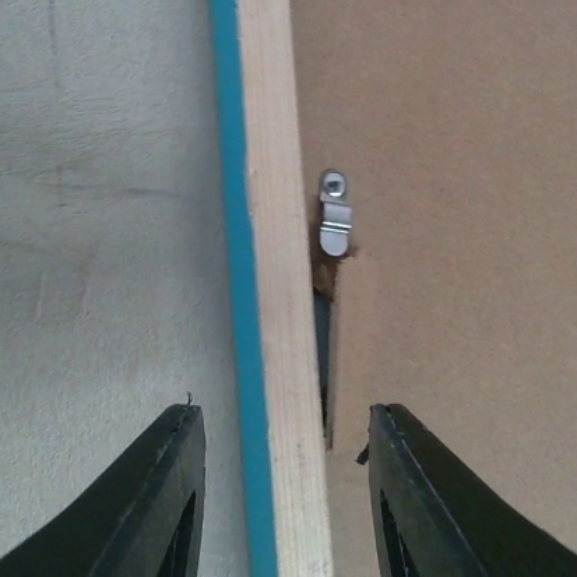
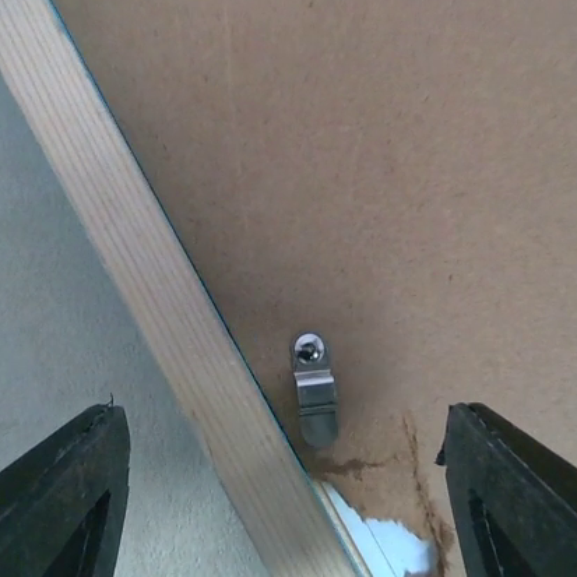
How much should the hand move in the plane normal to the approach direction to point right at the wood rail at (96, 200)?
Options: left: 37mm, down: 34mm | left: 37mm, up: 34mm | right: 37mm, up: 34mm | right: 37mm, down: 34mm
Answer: left: 37mm, up: 34mm
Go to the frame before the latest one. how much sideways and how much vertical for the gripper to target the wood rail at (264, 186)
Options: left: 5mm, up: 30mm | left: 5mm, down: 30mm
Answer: left: 5mm, up: 30mm
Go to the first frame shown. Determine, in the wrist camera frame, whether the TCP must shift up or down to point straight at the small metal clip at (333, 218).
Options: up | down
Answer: up
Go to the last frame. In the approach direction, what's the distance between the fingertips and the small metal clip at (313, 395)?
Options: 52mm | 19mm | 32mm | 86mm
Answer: 19mm
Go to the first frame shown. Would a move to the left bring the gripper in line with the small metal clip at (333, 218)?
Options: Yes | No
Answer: No
